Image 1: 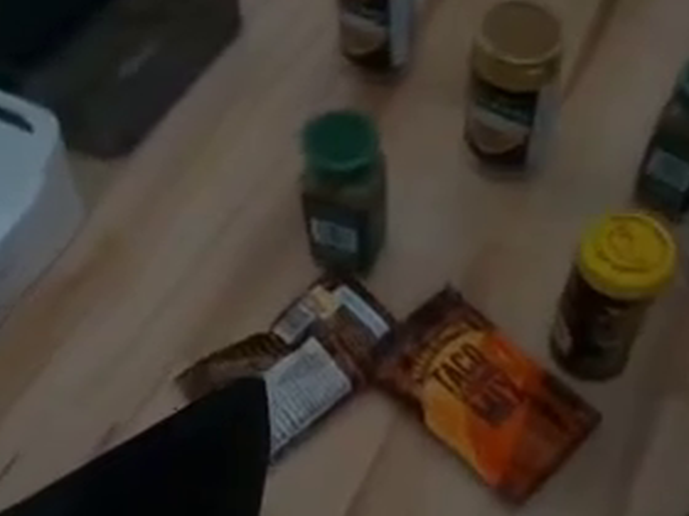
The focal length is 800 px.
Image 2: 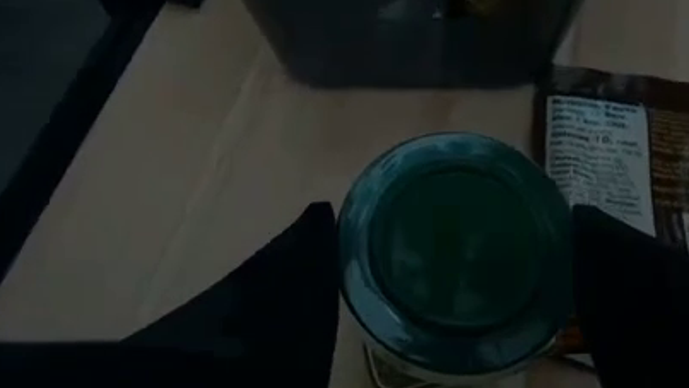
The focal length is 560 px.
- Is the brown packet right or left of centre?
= right
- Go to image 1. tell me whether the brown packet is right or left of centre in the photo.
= right
